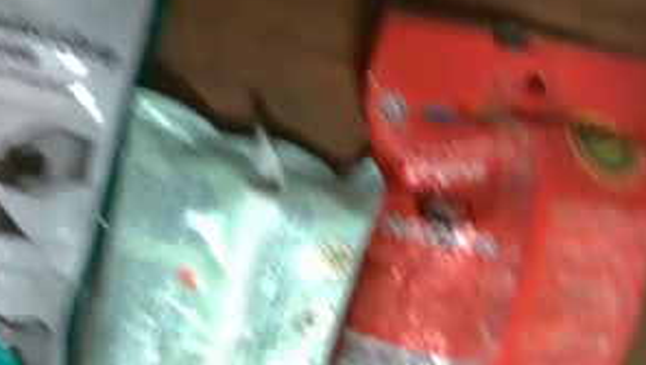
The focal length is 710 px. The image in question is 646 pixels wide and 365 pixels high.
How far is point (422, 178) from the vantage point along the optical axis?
0.734ft

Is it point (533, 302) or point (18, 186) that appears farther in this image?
point (533, 302)

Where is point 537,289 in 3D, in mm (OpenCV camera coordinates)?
(63, 32, 224)

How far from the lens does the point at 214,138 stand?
21.9 centimetres

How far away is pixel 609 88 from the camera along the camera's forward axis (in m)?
0.252

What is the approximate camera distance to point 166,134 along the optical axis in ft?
0.697

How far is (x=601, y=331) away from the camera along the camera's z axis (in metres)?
0.234

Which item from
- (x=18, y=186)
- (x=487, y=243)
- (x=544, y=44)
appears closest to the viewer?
(x=18, y=186)

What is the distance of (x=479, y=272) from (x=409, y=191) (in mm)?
32

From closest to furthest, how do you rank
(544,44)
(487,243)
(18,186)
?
(18,186) < (487,243) < (544,44)

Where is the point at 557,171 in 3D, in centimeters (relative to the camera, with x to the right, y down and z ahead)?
(6.8, -0.3, 22.6)

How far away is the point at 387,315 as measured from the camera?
0.728ft

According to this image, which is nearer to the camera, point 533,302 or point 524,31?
point 533,302

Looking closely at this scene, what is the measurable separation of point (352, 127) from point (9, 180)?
112mm

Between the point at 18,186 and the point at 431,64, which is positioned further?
the point at 431,64

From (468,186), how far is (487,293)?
0.107ft

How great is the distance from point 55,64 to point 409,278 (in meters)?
0.124

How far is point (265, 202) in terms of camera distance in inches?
8.35

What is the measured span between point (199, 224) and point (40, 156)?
5.2 centimetres

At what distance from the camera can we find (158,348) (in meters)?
0.208

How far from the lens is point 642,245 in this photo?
0.237 meters

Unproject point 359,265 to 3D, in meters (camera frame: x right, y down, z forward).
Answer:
(0.010, 0.026, 0.222)

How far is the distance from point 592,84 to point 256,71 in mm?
109
